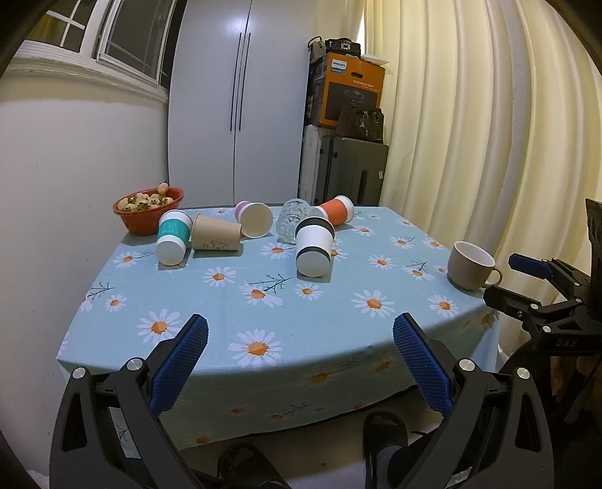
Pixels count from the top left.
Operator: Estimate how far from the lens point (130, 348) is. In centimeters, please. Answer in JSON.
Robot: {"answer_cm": 20.6}
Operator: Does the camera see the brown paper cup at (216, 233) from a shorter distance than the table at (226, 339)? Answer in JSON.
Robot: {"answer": false}
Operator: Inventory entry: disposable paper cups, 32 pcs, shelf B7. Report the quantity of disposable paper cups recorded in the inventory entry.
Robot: 32 pcs
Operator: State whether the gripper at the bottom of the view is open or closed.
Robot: It is open.
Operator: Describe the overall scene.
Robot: A table covered with a light blue daisy-print cloth holds an assortment of cups, some lying on their sides, along with a mug and a reddish bowl. Behind it are a tall pale wardrobe, a stack of cases and boxes, and long cream curtains. Black gripper fingers with blue pads reach in from the bottom, and a similar device is visible at the right.
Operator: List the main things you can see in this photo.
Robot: There are several paper cups, a clear cup, a mug and a reddish bowl on a table with a floral cloth, with a wardrobe, stacked luggage and boxes, and curtains behind.
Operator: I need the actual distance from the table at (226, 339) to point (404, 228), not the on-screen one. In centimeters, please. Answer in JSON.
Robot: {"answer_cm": 56.0}
